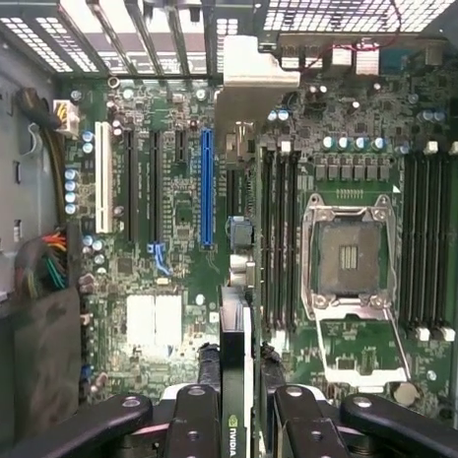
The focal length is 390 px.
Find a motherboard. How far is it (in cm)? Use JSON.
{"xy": [340, 206], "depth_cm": 31.3}
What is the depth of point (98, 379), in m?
0.32
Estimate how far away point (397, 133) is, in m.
0.31
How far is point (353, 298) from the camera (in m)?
0.32
